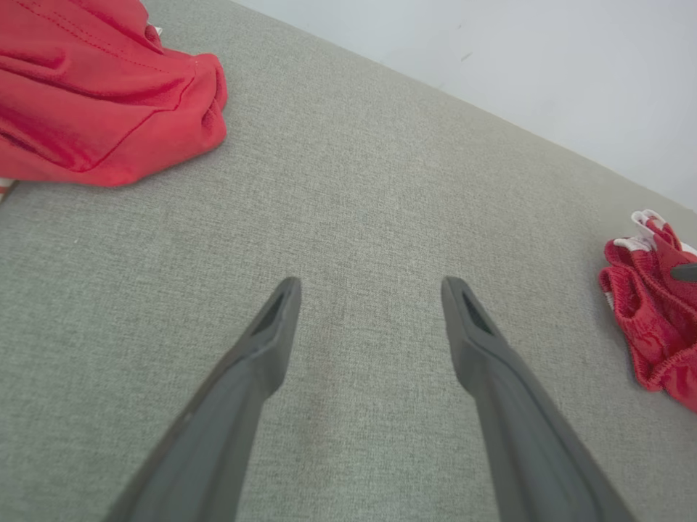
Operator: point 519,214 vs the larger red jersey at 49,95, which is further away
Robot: point 519,214
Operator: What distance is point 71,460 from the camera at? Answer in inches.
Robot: 5.0 in
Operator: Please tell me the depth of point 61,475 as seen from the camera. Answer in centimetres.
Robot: 12.5 cm
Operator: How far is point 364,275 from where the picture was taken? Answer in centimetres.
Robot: 19.9 cm
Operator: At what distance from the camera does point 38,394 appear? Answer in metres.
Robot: 0.133 m
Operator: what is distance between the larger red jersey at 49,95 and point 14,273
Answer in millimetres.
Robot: 78 mm
